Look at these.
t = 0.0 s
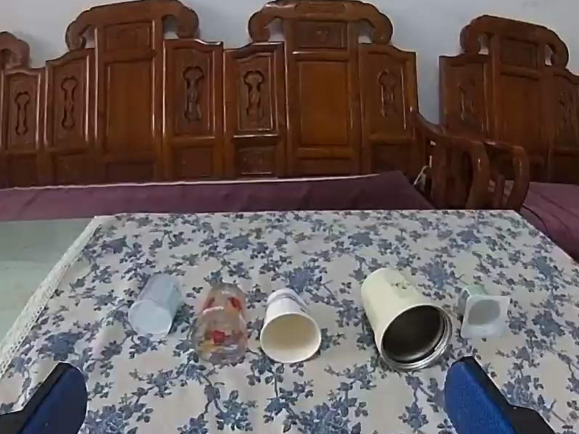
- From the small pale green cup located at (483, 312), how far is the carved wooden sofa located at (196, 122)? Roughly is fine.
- ~127 centimeters
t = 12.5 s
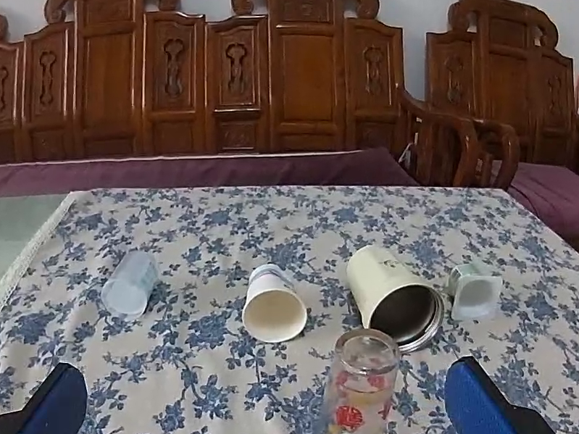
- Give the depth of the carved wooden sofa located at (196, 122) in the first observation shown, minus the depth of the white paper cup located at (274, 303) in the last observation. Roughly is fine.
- 107 centimeters
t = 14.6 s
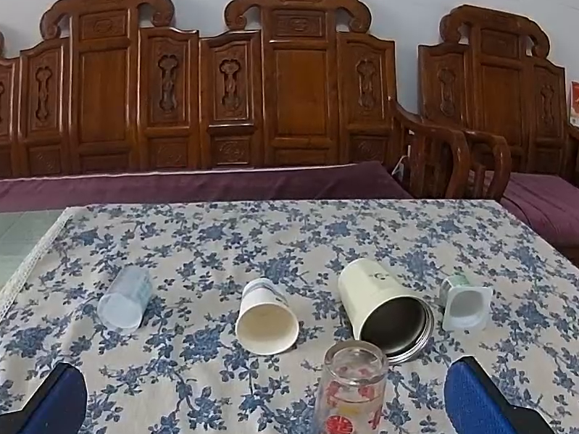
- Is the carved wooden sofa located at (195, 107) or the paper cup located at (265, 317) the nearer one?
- The paper cup
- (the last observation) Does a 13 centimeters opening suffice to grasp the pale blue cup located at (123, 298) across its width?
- Yes
